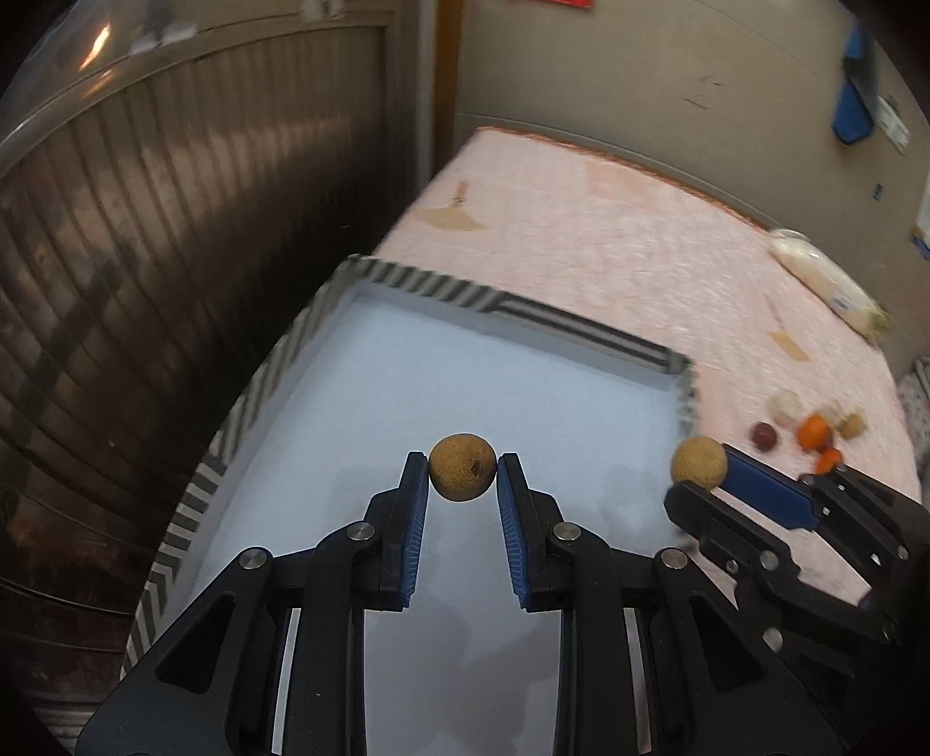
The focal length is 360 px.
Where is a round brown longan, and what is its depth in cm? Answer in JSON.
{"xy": [462, 473], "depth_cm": 11.2}
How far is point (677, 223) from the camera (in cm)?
36.0
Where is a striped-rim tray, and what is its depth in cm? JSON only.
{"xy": [442, 288], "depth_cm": 20.8}
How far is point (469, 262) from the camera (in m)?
0.267
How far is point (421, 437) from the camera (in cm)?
18.1
